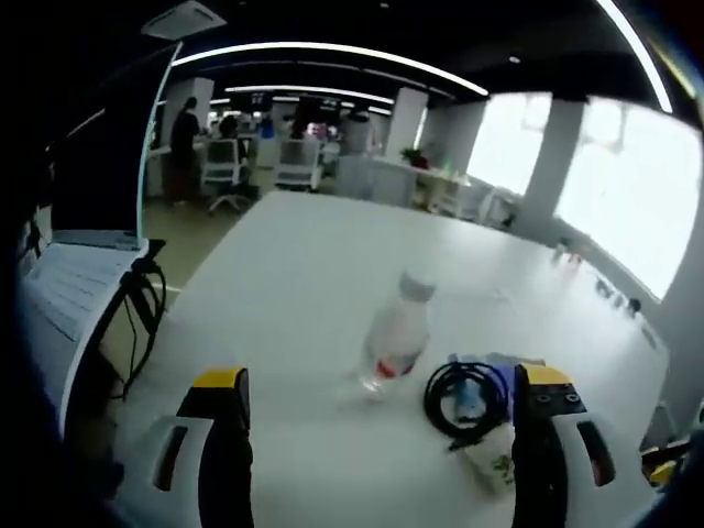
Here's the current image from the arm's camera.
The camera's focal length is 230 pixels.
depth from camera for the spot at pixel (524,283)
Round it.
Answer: 26 inches
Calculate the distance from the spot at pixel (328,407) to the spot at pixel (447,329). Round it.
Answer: 10 inches
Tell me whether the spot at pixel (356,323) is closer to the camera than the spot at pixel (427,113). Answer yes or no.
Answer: yes
